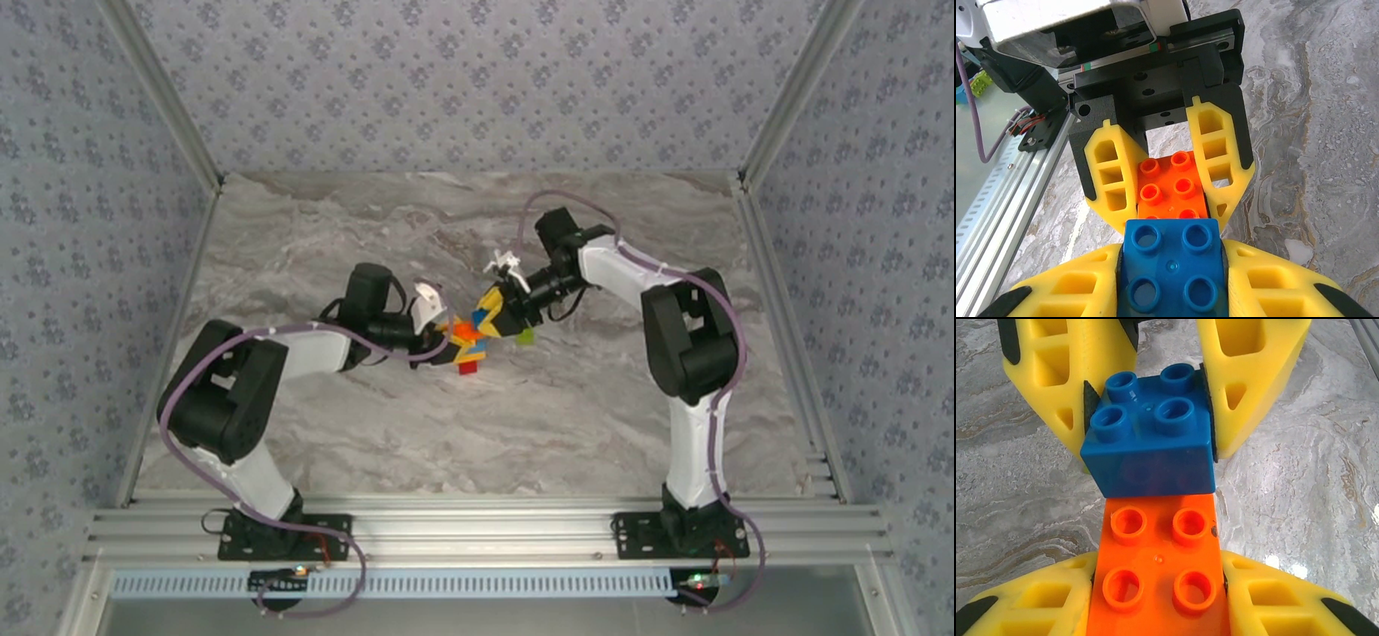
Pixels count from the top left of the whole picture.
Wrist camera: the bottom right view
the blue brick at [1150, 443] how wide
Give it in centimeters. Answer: 3.1 cm.
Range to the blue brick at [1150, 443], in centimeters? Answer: 6.6 cm.
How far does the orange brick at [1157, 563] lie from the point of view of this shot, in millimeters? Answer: 70 mm.
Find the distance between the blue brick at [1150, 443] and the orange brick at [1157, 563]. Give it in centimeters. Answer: 3.0 cm.
